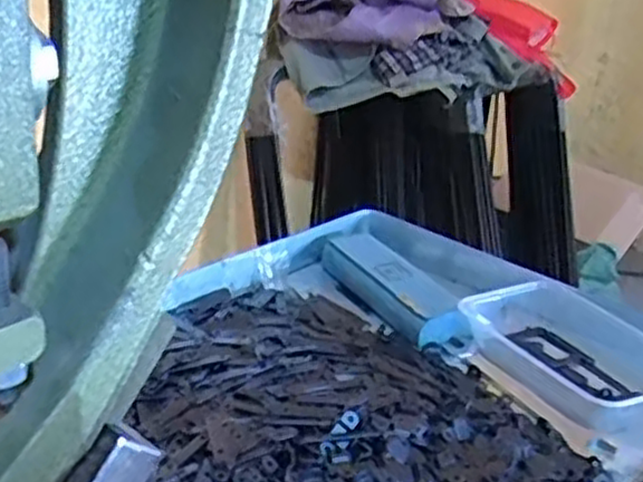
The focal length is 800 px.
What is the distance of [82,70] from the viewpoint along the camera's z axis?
0.208 meters

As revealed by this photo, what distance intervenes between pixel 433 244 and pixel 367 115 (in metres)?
0.828

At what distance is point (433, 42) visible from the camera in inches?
58.23

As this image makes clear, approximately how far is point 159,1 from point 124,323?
88mm

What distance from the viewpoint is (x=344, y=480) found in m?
0.468

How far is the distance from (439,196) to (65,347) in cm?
147.4

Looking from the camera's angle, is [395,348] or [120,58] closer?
[120,58]

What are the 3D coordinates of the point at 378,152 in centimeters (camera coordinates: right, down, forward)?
(11.6, -18.0, 162.7)

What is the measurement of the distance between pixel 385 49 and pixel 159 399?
105.8 cm

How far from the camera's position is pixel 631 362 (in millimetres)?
679

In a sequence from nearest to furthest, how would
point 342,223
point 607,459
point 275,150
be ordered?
point 607,459 < point 342,223 < point 275,150

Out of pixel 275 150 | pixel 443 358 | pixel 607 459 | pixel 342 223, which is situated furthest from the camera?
pixel 275 150

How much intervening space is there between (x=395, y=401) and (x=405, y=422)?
27 millimetres

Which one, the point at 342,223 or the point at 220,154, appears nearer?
the point at 220,154

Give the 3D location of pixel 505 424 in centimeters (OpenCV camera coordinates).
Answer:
(12.6, 12.7, 56.0)

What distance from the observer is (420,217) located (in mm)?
1704

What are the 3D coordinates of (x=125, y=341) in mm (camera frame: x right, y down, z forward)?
(-52, 27, 210)

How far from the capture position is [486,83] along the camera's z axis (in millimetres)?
1550

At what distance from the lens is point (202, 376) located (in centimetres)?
55.5

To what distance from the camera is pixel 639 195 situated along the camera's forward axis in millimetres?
2204

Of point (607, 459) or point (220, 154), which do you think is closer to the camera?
point (220, 154)

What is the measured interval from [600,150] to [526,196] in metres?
1.031

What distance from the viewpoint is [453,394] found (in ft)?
1.942
